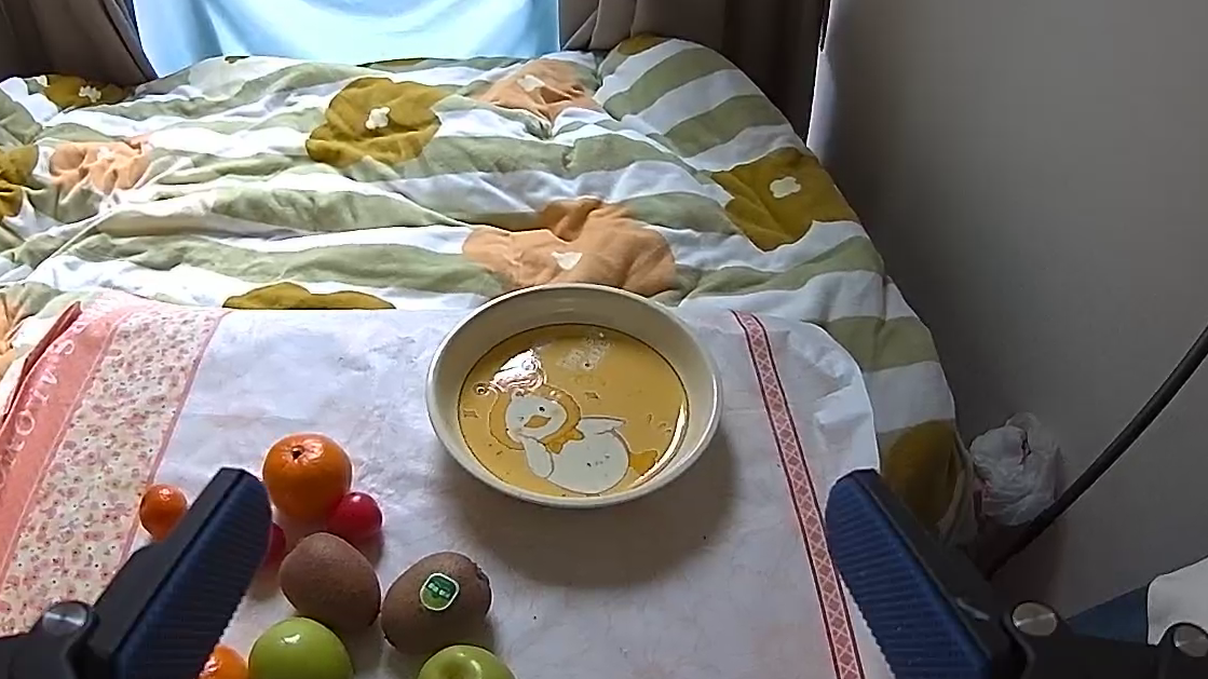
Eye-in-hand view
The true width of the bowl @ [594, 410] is 7.8 inches.
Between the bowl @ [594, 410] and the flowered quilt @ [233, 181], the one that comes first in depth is the bowl.
